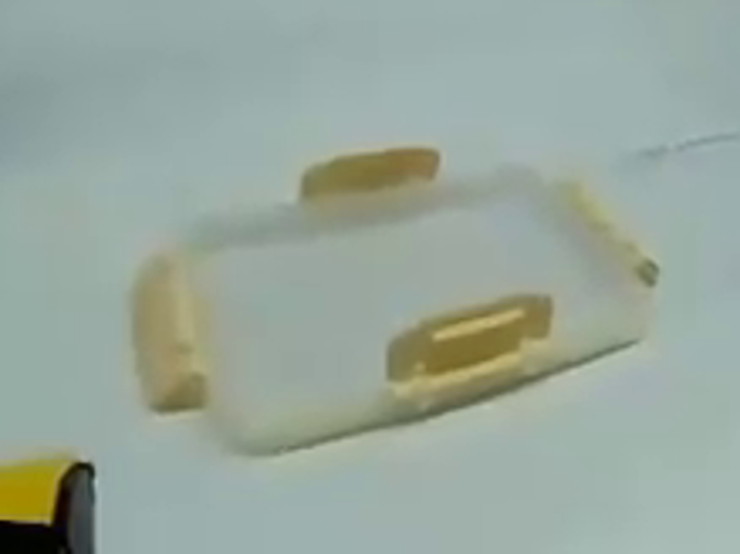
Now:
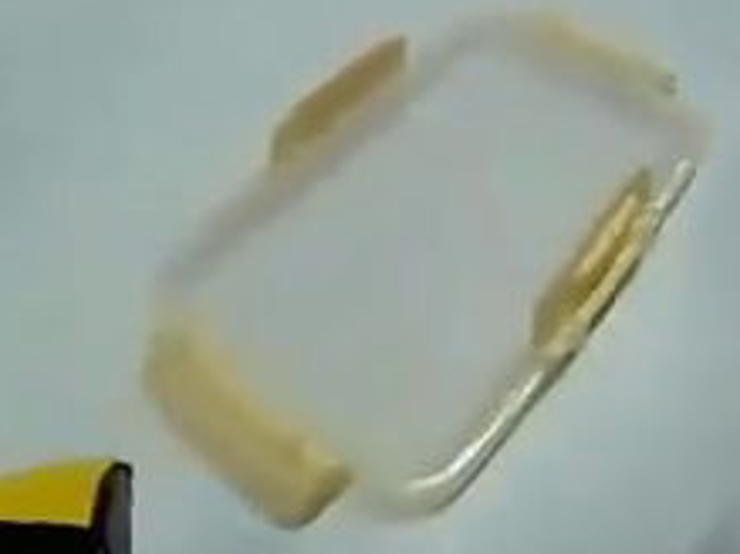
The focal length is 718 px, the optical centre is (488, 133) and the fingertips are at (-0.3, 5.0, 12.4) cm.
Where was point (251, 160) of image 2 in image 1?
[287, 194]
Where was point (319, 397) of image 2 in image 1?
[231, 349]
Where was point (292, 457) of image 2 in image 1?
[176, 355]
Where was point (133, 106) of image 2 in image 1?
[238, 132]
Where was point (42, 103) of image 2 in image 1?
[180, 104]
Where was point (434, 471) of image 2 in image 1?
[271, 430]
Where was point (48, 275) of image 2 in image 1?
[115, 200]
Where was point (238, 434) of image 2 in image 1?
[160, 333]
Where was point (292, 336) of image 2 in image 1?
[241, 306]
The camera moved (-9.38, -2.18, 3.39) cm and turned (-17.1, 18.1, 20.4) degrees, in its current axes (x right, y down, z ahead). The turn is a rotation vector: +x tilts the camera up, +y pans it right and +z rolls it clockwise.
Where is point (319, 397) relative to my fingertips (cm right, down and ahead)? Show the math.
Match in image 1: (231, 349)
Lens distortion: large, but it has little effect on this depth
With the camera's turn undone = (231, 349) rotated by (17.1, -18.1, -20.4) degrees = (34, 272)
Parallax in x = 34 - 319 = -285 px
Pixels from centre = 34 - 488 = -454 px
Depth = (focal length · move right - pixels from centre · move ahead) / parallax = (718 · (-9.38) - (-454) · 3.39) / (-285) = (-6734.84 - (-1539.06)) / (-285) = -5195.78 / (-285) = 18.2 cm
Right of the camera ≈ -4.6 cm
Down from the camera ≈ 7.2 cm
From the fingertips = (right, down, depth) - fingertips = (-4.6, 7.2, 18.2) - (-0.3, 5.0, 12.4) = (-4.3, 2.2, 5.8) cm
Between the fingers? no
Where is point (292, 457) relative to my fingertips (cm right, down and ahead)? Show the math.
Match in image 1: (176, 355)
Lens distortion: large, but it has little effect on this depth
With the camera's turn undone = (176, 355) rotated by (17.1, -18.1, -20.4) degrees = (-26, 304)
Parallax in x = -26 - 292 = -318 px
Pixels from centre = -26 - 488 = -514 px
Depth = (focal length · move right - pixels from centre · move ahead) / parallax = (718 · (-9.38) - (-514) · 3.39) / (-318) = (-6734.84 - (-1742.46)) / (-318) = -4992.38 / (-318) = 15.7 cm
Right of the camera ≈ -4.8 cm
Down from the camera ≈ 7.9 cm
From the fingertips = (right, down, depth) - fingertips = (-4.8, 7.9, 15.7) - (-0.3, 5.0, 12.4) = (-4.5, 2.9, 3.3) cm
Between the fingers? no
